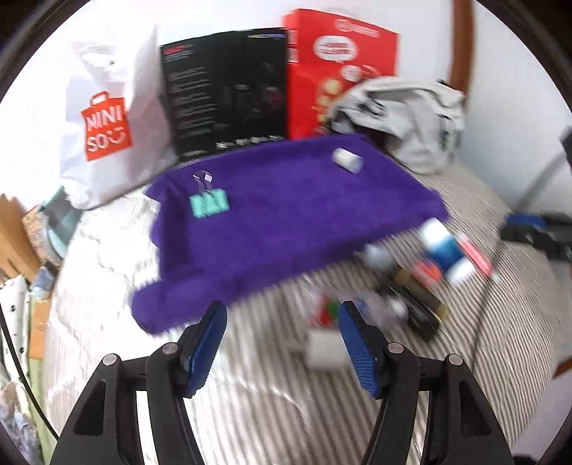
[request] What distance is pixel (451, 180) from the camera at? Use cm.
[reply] 33.9 cm
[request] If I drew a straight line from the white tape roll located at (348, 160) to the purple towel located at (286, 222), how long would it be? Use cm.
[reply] 15.0 cm
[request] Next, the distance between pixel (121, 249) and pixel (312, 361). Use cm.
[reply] 26.7 cm
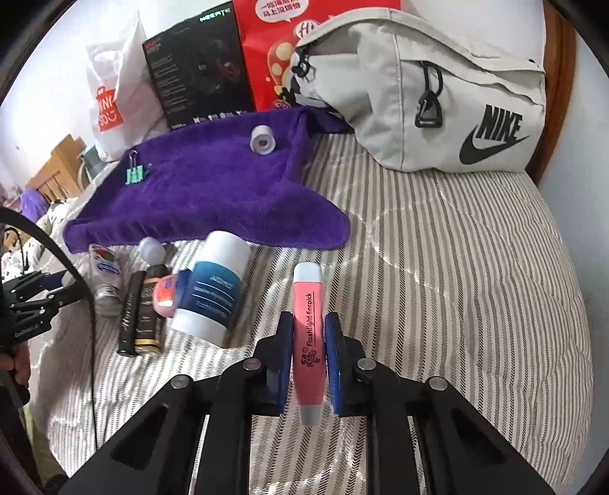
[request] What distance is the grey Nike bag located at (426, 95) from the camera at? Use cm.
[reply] 15.2 cm
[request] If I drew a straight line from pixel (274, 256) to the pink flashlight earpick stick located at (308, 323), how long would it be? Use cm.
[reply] 7.9 cm
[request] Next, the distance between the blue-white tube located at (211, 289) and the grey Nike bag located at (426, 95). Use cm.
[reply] 23.3 cm
